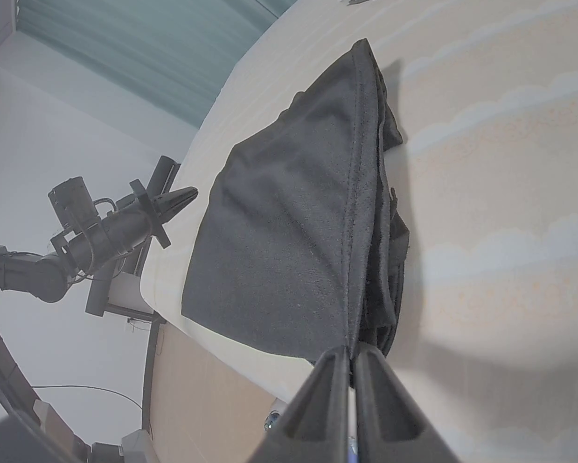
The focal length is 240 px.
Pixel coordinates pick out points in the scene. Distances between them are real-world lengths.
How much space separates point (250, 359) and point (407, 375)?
141 millimetres

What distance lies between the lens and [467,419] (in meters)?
0.059

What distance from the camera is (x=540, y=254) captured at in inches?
2.22

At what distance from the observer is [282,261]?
0.544 feet

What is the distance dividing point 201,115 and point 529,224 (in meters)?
2.808

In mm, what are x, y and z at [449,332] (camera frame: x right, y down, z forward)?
(61, 41, 77)

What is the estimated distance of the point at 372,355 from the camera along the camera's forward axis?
0.074 metres

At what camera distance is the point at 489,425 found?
52 millimetres

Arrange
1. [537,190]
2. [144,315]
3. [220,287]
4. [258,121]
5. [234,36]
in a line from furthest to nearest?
1. [144,315]
2. [234,36]
3. [258,121]
4. [220,287]
5. [537,190]

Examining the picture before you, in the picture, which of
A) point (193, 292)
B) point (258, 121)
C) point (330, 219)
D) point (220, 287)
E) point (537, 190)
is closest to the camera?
point (537, 190)

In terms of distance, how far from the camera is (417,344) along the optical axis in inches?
3.39

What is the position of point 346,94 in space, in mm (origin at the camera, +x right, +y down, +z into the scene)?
(39, -102, 161)

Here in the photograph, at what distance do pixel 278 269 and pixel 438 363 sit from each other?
0.115 m

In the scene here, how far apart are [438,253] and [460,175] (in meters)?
0.040

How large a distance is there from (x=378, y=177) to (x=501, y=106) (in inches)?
3.05

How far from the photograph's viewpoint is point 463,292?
77 millimetres

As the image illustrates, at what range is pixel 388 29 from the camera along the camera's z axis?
0.188 metres

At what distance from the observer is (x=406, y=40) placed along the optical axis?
0.525 feet

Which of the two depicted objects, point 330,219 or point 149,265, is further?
point 149,265

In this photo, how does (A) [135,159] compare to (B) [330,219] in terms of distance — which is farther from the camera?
(A) [135,159]

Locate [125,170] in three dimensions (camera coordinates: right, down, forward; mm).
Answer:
(-1797, -626, 2406)

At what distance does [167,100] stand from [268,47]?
2.022 metres

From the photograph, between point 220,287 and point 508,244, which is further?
point 220,287
